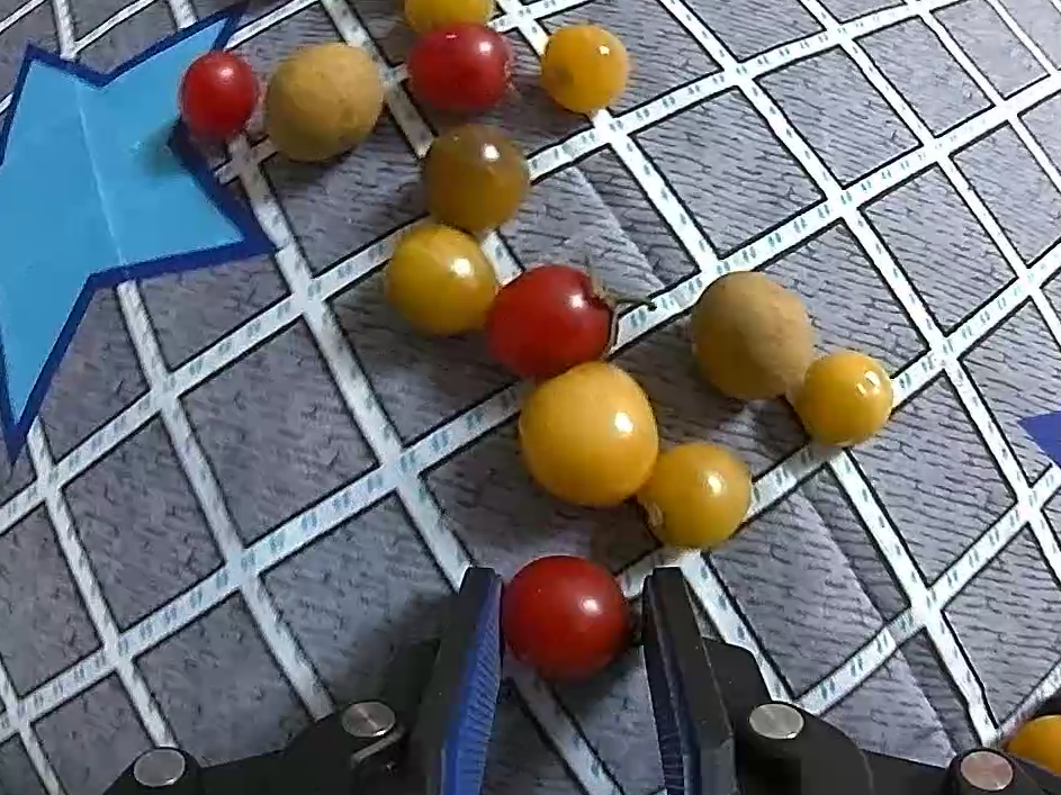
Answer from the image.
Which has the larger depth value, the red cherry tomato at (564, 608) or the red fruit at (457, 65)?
The red fruit.
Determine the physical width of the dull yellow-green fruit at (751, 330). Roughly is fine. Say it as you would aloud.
Two centimetres.
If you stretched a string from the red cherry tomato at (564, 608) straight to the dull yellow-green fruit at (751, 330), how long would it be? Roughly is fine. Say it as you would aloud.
Six centimetres.
